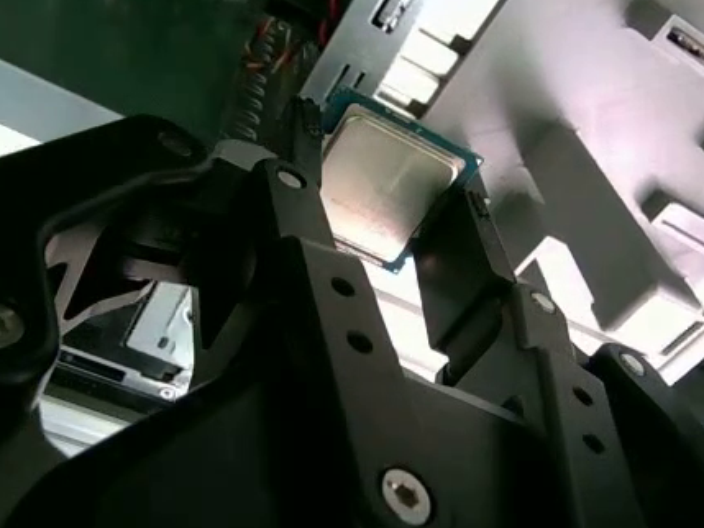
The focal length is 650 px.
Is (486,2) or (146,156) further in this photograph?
(486,2)

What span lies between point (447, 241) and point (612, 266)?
0.138 metres

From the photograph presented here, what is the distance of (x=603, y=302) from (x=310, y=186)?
0.584ft

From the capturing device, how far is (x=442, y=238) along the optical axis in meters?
0.152

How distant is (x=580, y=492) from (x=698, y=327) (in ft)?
1.394

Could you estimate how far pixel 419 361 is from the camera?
460 mm

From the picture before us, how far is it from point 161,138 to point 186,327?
0.108 metres

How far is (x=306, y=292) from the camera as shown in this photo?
8.5cm

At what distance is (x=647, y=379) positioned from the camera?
0.375 feet

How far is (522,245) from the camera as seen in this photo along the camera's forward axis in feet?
1.173

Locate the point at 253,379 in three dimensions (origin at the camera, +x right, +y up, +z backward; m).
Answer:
(-0.012, -0.014, -0.078)

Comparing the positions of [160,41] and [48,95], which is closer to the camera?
[48,95]

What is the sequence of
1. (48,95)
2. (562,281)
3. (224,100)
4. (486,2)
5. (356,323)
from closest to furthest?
1. (356,323)
2. (48,95)
3. (224,100)
4. (486,2)
5. (562,281)

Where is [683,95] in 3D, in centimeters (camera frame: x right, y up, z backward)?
(17.4, 8.8, -33.9)

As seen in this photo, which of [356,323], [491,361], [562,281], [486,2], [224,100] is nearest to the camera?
[356,323]

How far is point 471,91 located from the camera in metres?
0.333

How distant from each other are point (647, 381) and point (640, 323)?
14.1cm

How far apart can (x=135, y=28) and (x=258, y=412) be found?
18.4cm

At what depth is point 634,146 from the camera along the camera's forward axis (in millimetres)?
356

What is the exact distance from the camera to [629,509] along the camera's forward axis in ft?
0.261

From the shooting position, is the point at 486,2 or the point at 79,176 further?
the point at 486,2

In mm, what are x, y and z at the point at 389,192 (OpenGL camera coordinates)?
(9, 17, -151)

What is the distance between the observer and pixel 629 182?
1.213 feet
